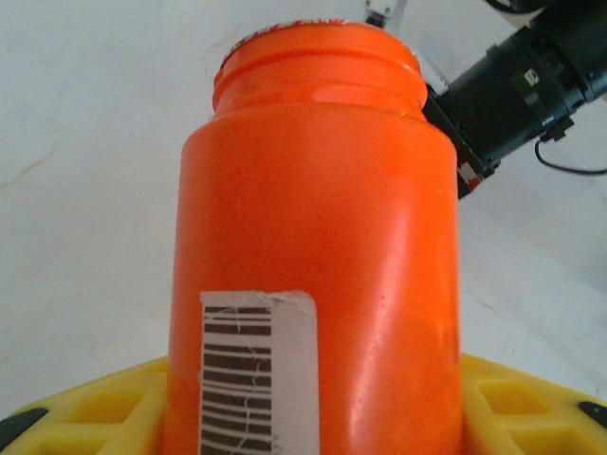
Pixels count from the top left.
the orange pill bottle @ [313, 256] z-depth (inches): 2.1
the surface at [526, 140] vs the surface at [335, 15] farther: surface at [335, 15]
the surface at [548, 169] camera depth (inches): 16.5
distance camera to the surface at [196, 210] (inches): 2.5
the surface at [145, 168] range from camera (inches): 11.2
